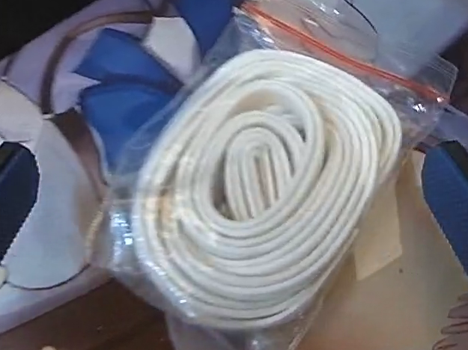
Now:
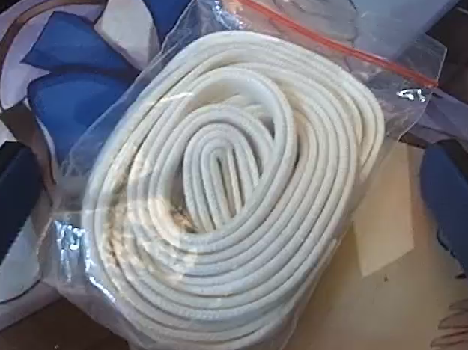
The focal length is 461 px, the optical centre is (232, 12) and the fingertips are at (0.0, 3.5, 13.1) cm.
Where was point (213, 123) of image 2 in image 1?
[252, 127]
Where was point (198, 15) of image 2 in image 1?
[237, 35]
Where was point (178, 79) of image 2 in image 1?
[222, 89]
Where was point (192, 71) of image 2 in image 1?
[234, 82]
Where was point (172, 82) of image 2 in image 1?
[217, 91]
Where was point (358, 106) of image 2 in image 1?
[379, 117]
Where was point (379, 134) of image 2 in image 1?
[396, 142]
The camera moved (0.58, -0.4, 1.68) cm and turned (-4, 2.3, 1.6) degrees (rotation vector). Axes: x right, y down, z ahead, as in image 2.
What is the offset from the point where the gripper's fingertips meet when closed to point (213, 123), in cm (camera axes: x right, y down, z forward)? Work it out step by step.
In image 1: (252, 127)
Lens distortion: small
With the camera's turn undone = (252, 127) rotated by (4, -2.3, -1.6) degrees = (236, 93)
Parallax in y = 93 - 123 = -30 px
Pixels from centre = 93 - 12 = 81 px
Depth = (focal length * move down - pixels from centre * move ahead) / parallax = (461 * (-0.4) - 81 * 1.68) / (-30) = (-184.4 - 136.08) / (-30) = -320.48 / (-30) = 10.7 cm
Right of the camera = (x - centre x) * depth / focal length = (213 - 232) * 10.7 / 461 = -0.4 cm
Down from the camera = (y - centre y) * depth / focal length = (123 - 12) * 10.7 / 461 = 2.6 cm
Offset = (right, down, depth) - fingertips = (-0.4, 2.6, 10.7) - (0.0, 3.5, 13.1) = (-0.4, -0.9, -2.4) cm
Is that point where the fingertips would close? maybe
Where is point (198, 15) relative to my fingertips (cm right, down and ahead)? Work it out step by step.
In image 1: (237, 35)
Lens distortion: small
With the camera's turn undone = (237, 35) rotated by (4, -2.3, -1.6) degrees = (219, 3)
Parallax in x = 219 - 198 = 21 px
Pixels from centre = 219 - 232 = -13 px
Depth = (focal length * move right - pixels from centre * move ahead) / parallax = (461 * 0.58 - (-13) * 1.68) / 21 = (267.38 - (-21.84)) / 21 = 289.22 / 21 = 13.8 cm
Right of the camera = (x - centre x) * depth / focal length = (198 - 232) * 13.8 / 461 = -1.0 cm
Down from the camera = (y - centre y) * depth / focal length = (15 - 12) * 13.8 / 461 = 0.1 cm
Offset = (right, down, depth) - fingertips = (-1.0, 0.1, 13.8) - (0.0, 3.5, 13.1) = (-1.0, -3.4, 0.7) cm
Is that point where the fingertips would close? no
